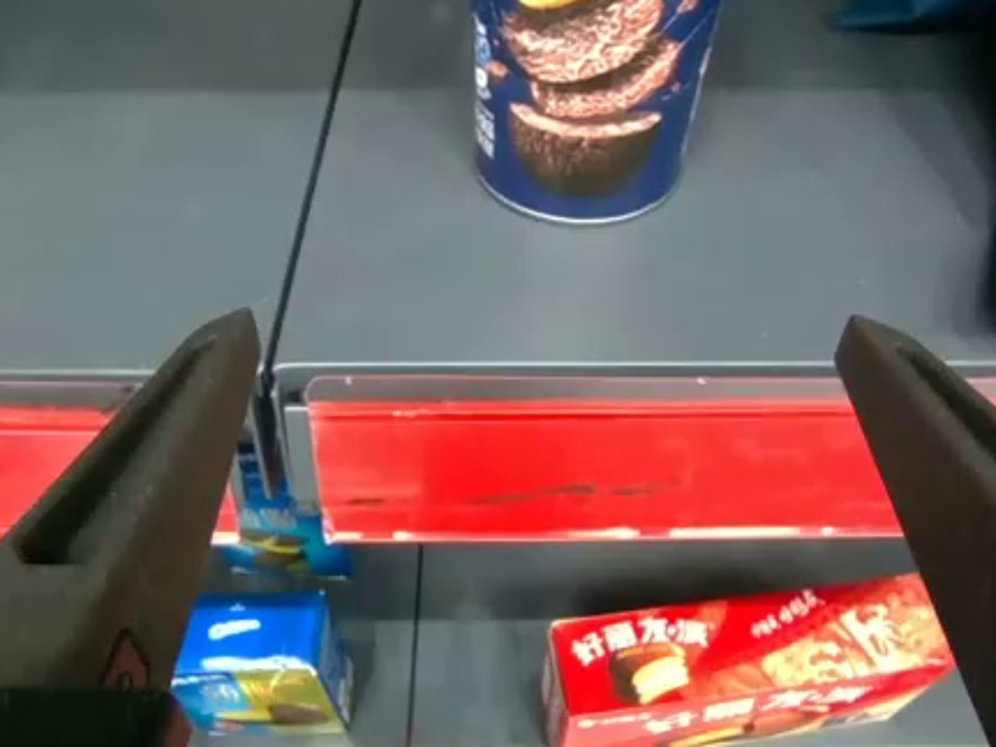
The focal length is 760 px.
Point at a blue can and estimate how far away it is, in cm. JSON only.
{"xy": [592, 12], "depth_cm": 18.9}
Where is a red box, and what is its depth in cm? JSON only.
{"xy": [793, 662], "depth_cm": 44.1}
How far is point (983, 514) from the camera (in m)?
0.09
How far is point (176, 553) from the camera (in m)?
0.09
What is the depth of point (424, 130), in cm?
26.5
